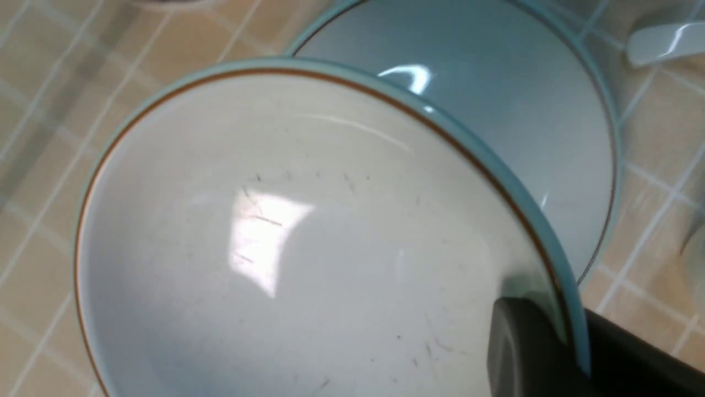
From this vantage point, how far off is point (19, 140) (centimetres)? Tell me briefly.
Point (19, 140) has a depth from the camera of 27.3cm.

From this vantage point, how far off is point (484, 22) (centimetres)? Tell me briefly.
Point (484, 22) has a depth from the camera of 23.7cm.

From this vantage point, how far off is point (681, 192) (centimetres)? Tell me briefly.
Point (681, 192) has a depth from the camera of 23.5cm.

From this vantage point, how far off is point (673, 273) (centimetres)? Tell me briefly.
Point (673, 273) has a depth from the camera of 23.3cm.

